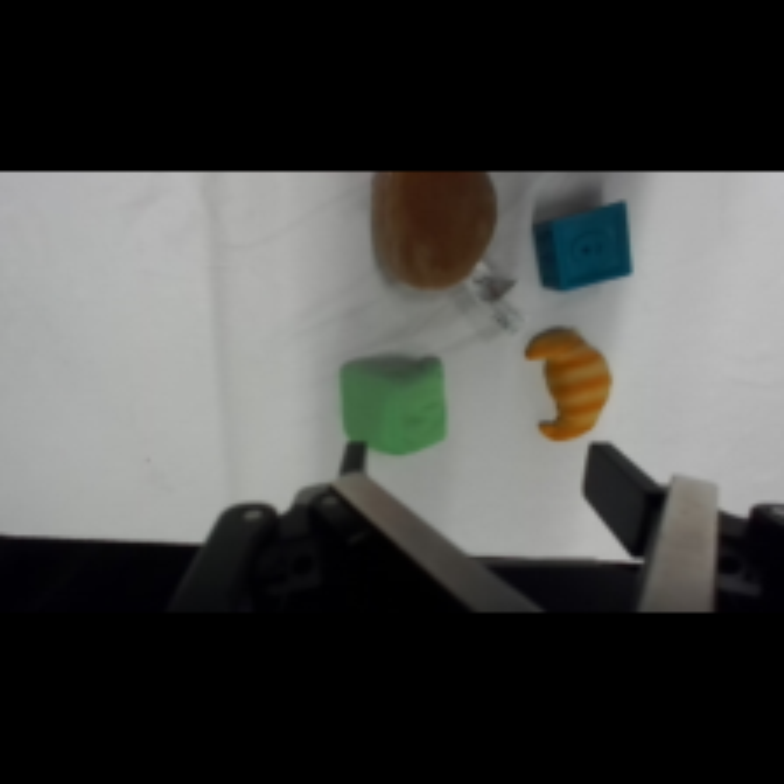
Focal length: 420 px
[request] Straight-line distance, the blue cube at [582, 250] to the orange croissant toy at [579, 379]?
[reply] 11.8 cm
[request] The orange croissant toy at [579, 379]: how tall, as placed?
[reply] 2.4 cm
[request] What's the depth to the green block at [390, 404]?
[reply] 37.8 cm
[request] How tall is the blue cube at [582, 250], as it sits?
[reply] 5.3 cm
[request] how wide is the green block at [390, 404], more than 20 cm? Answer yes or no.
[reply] no
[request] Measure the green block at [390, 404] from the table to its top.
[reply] 4.2 cm
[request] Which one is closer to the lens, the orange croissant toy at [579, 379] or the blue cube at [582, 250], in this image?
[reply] the blue cube
